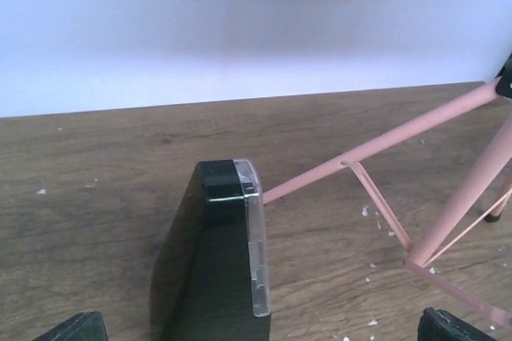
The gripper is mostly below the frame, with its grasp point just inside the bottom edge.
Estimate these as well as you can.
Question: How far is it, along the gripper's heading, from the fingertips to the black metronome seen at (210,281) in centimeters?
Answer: 14.8 centimeters.

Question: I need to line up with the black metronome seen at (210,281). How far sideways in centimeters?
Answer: 3.6 centimeters to the left.

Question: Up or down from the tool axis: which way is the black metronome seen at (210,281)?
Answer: Down.

